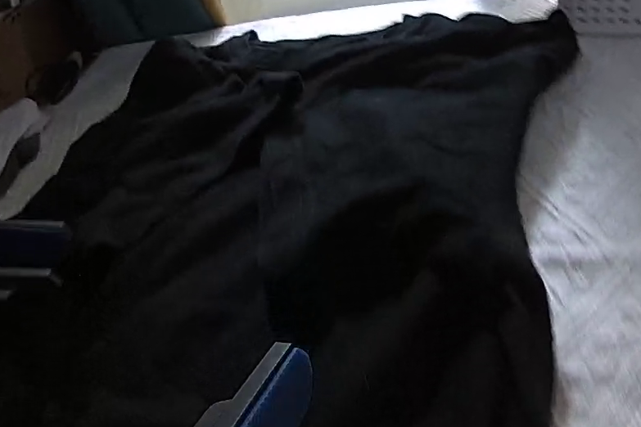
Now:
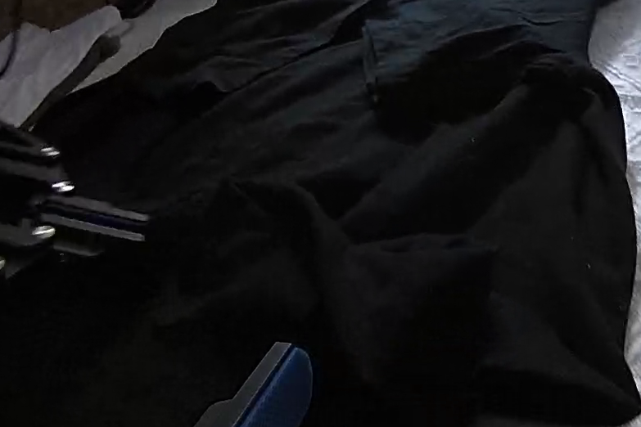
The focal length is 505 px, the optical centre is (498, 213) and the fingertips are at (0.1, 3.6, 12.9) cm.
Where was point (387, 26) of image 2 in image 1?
[287, 152]
